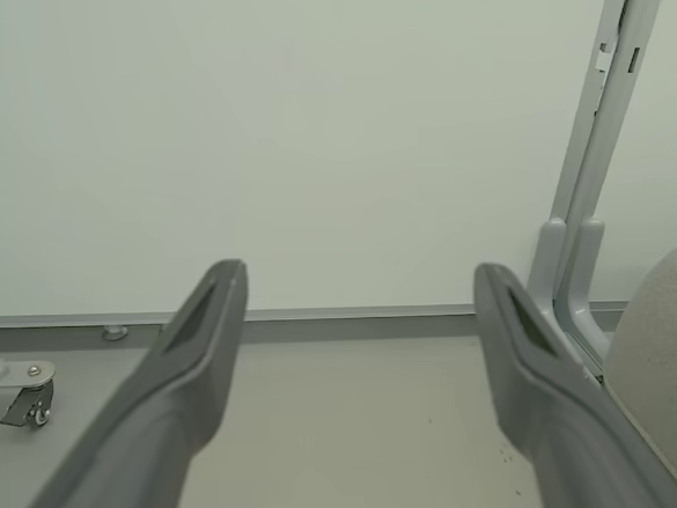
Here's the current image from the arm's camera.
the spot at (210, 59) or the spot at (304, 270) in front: The spot at (210, 59)
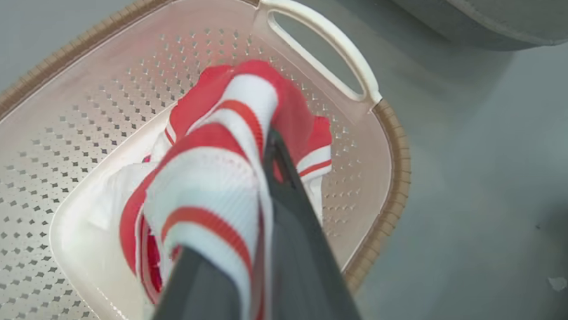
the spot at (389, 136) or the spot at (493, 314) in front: The spot at (389, 136)
